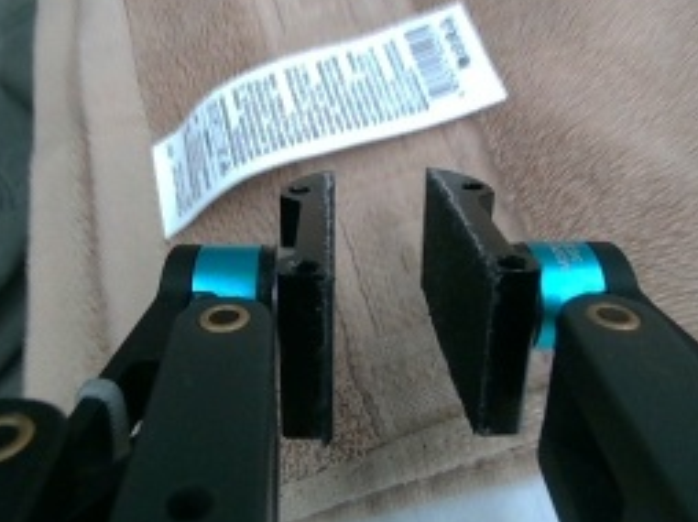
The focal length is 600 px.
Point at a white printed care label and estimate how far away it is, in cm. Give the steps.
Location: (328, 108)
Edges: (155, 175), (481, 43)
Apparent span = √((481 - 155)² + (175 - 43)²) = 352 px
Actual span ≈ 10.0 cm
Depth = focal length · actual span / apparent span = 600 · 10.0 / 352 = 17.0 cm
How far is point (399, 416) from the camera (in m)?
0.127
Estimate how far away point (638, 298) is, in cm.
7.5
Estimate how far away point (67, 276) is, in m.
0.158
